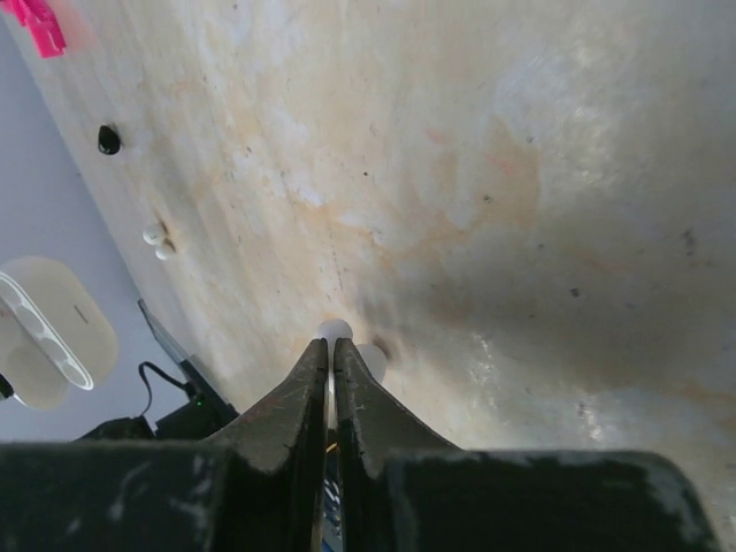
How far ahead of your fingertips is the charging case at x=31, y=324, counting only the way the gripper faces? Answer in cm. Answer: 4.5 centimeters
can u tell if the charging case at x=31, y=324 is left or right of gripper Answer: left
